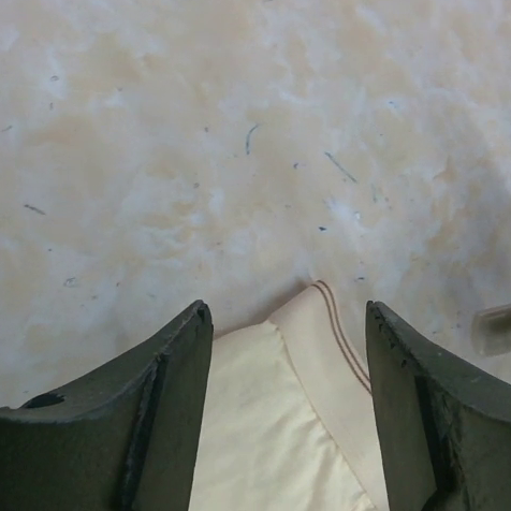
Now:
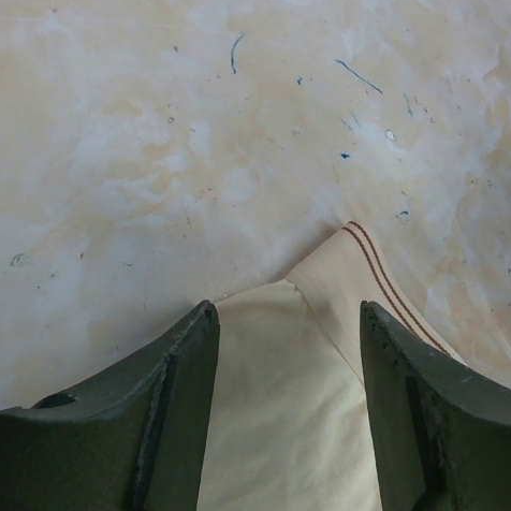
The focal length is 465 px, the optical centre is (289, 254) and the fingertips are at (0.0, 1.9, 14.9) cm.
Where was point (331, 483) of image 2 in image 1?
[280, 481]
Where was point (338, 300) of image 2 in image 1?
[305, 339]
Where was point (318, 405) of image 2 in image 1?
[276, 420]
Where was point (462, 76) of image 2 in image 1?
[417, 175]
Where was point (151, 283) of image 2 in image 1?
[166, 313]
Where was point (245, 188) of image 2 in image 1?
[245, 245]
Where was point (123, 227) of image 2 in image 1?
[151, 265]
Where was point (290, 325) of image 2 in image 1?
[267, 356]
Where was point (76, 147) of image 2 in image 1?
[123, 198]
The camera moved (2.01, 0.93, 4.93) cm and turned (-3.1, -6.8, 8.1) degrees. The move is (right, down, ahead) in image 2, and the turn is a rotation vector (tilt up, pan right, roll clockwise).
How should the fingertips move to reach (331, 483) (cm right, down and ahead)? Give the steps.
Match in image 1: (280, 481)
Lens distortion: small
Without the rotation = (280, 481) rotated by (3.1, 6.8, -8.1) degrees = (365, 448)
Shift in y = 448 - 483 = -35 px
Pixels from centre = 448 - 254 = 194 px
Depth = (focal length * move down - pixels from centre * move ahead) / shift = (465 * 0.93 - 194 * 4.93) / (-35) = (432.45 - 956.42) / (-35) = -523.97 / (-35) = 15.0 cm
Right of the camera = (x - centre x) * depth / focal length = (331 - 289) * 15.0 / 465 = 1.4 cm
Down from the camera = (y - centre y) * depth / focal length = (483 - 254) * 15.0 / 465 = 7.4 cm
Offset = (right, down, depth) - fingertips = (1.4, 7.4, 15.0) - (0.0, 1.9, 14.9) = (1.4, 5.5, 0.1) cm
Between the fingers? no
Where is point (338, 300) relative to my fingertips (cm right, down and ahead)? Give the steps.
Match in image 1: (305, 339)
Lens distortion: small
Without the rotation = (305, 339) rotated by (3.1, 6.8, -8.1) degrees = (370, 307)
Shift in x = 370 - 338 = 32 px
Pixels from centre = 370 - 289 = 81 px
Depth = (focal length * move right - pixels from centre * move ahead) / shift = (465 * 2.01 - 81 * 4.93) / 32 = (934.65 - 399.33) / 32 = 535.32 / 32 = 16.7 cm
Right of the camera = (x - centre x) * depth / focal length = (338 - 289) * 16.7 / 465 = 1.8 cm
Down from the camera = (y - centre y) * depth / focal length = (300 - 254) * 16.7 / 465 = 1.7 cm
Offset = (right, down, depth) - fingertips = (1.8, 1.7, 16.7) - (0.0, 1.9, 14.9) = (1.8, -0.2, 1.8) cm
Between the fingers? maybe
